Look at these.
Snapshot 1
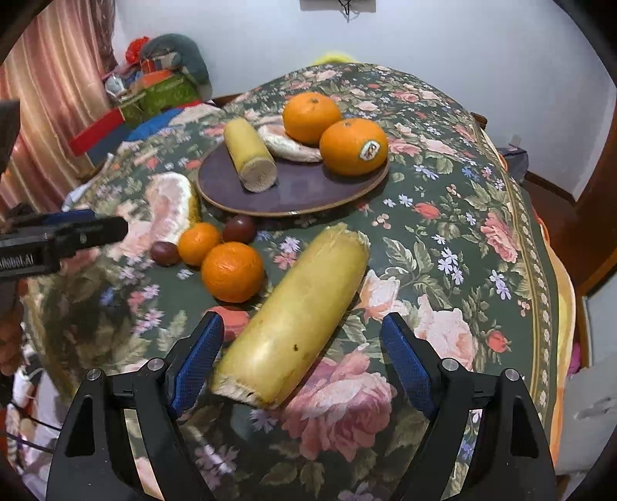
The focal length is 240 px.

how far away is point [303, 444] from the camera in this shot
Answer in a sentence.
The distance between the lens and point [303, 444] is 8.7 cm.
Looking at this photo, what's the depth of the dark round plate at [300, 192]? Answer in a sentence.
The distance from the camera to the dark round plate at [300, 192] comes out to 20.4 cm.
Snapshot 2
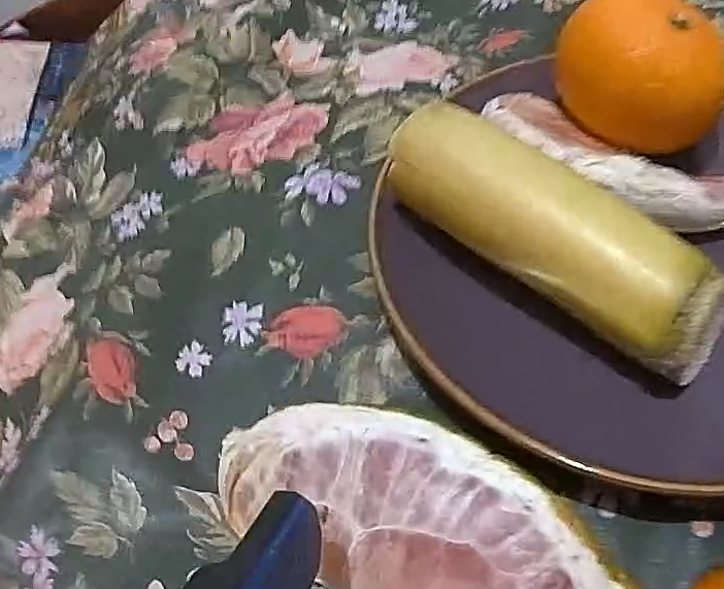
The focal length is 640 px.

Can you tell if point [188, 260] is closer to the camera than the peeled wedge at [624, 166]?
Nope
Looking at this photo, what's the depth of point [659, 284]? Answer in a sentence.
The range from the camera to point [659, 284] is 14.6 cm.
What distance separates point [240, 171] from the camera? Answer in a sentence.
From the viewpoint of this photo, point [240, 171] is 25.0 cm away.
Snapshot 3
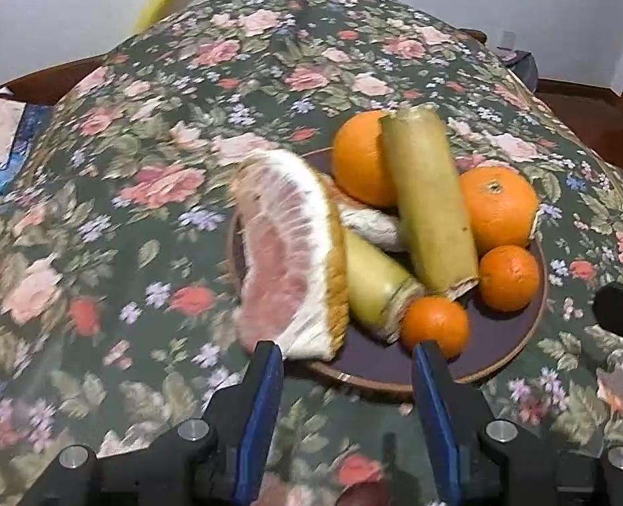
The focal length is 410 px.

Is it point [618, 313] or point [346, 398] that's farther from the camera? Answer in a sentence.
Given point [618, 313] and point [346, 398], the farther one from the lens is point [346, 398].
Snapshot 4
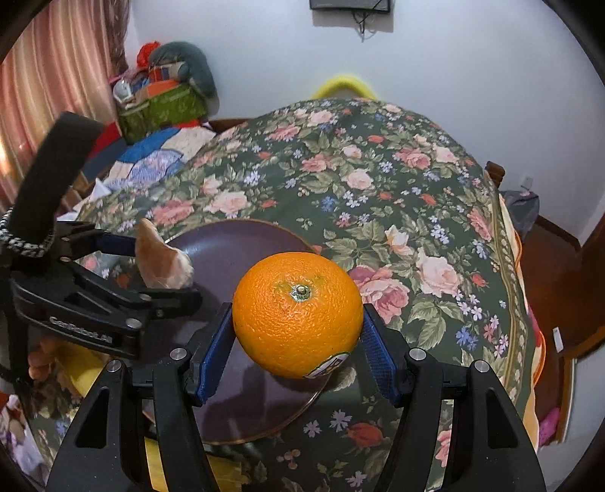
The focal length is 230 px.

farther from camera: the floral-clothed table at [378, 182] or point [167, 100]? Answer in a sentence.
Comparing the floral-clothed table at [378, 182] with point [167, 100], the object at greater depth is point [167, 100].
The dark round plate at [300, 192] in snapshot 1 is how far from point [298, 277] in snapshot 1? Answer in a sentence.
The 3D distance between point [298, 277] in snapshot 1 and the dark round plate at [300, 192] in snapshot 1 comes to 11.0 cm.
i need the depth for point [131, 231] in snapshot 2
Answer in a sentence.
Along the camera's viewing axis, point [131, 231] in snapshot 2 is 22.4 cm out.
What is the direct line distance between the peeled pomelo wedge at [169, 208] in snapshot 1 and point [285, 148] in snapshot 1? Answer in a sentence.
The straight-line distance between the peeled pomelo wedge at [169, 208] in snapshot 1 and point [285, 148] in snapshot 1 is 12.6 cm.
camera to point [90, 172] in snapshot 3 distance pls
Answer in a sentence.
Measured from the camera, point [90, 172] in snapshot 3 is 27.2 cm away.
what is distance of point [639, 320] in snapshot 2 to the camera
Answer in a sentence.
The camera sees point [639, 320] in snapshot 2 at a depth of 14.6 cm.
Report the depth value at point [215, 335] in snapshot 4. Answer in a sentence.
Point [215, 335] in snapshot 4 sits 8.7 cm from the camera.
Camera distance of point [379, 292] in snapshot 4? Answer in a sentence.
The distance from the camera to point [379, 292] in snapshot 4 comes out to 18.5 cm.
